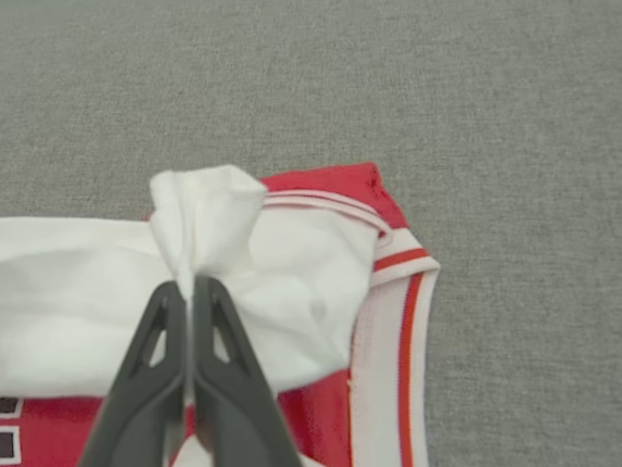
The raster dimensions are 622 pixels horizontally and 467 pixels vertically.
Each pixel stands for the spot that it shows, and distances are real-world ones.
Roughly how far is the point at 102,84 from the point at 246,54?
7.5 cm

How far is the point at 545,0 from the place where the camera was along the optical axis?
0.285m

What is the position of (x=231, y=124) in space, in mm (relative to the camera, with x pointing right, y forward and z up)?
(-35, 240, 49)

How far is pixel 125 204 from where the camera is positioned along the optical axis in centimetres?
21.4

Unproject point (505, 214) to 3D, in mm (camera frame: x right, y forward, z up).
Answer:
(66, 212, 6)

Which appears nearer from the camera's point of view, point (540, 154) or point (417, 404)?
point (417, 404)

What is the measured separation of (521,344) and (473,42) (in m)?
0.145

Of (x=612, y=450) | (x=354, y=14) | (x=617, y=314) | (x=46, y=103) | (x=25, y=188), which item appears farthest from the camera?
(x=354, y=14)

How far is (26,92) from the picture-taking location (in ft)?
0.857

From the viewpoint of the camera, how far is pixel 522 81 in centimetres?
25.1

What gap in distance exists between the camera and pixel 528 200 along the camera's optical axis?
0.707 ft

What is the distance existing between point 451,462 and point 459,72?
0.535ft

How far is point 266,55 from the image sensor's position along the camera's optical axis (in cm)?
26.9

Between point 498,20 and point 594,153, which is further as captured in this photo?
point 498,20

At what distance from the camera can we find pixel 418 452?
166mm

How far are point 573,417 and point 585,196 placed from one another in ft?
0.266

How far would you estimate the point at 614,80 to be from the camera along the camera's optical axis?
251 millimetres

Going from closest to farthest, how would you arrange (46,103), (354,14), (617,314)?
(617,314) → (46,103) → (354,14)

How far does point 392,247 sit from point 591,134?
9.2 cm

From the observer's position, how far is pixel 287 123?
0.240m

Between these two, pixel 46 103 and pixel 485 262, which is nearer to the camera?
pixel 485 262

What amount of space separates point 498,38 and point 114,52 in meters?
0.186

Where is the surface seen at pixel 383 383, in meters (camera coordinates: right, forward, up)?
(0.022, 0.175, -0.047)
